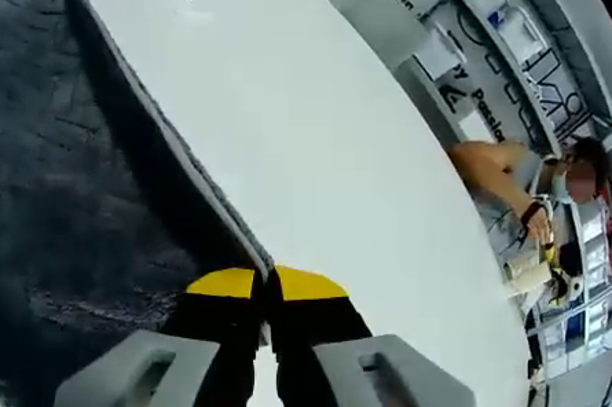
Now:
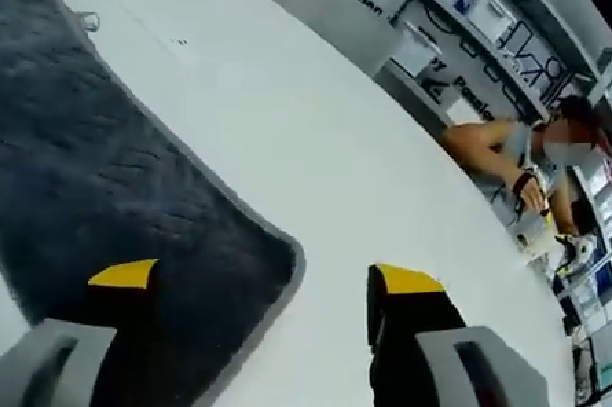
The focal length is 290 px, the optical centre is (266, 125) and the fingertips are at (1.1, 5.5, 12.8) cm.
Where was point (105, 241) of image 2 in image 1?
[24, 219]
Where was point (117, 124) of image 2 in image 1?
[77, 76]
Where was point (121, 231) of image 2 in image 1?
[44, 210]
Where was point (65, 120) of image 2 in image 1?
[19, 66]
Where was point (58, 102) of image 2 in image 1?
[18, 46]
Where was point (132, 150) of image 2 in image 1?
[87, 108]
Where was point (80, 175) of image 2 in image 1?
[14, 133]
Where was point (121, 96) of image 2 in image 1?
[93, 45]
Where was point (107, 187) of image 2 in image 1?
[42, 151]
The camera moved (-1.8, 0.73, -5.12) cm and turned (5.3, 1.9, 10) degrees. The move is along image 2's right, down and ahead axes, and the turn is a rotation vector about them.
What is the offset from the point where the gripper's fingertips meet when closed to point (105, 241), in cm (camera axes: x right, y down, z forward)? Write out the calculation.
In image 1: (24, 219)
Lens distortion: too large to triangulate
Depth by eye: about 14.6 cm
Right of the camera: about -9.8 cm
Down from the camera: about 7.0 cm
Offset = (right, down, depth) - fingertips = (-9.8, 7.0, 14.6) - (1.1, 5.5, 12.8) = (-10.9, 1.5, 1.8) cm
Between the fingers? no
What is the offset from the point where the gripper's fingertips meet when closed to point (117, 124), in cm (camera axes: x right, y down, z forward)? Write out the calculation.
In image 1: (77, 76)
Lens distortion: too large to triangulate
Depth by eye: about 21.8 cm
Right of the camera: about -12.3 cm
Down from the camera: about -0.1 cm
Offset = (right, down, depth) - fingertips = (-12.3, -0.1, 21.8) - (1.1, 5.5, 12.8) = (-13.4, -5.6, 9.0) cm
Between the fingers? no
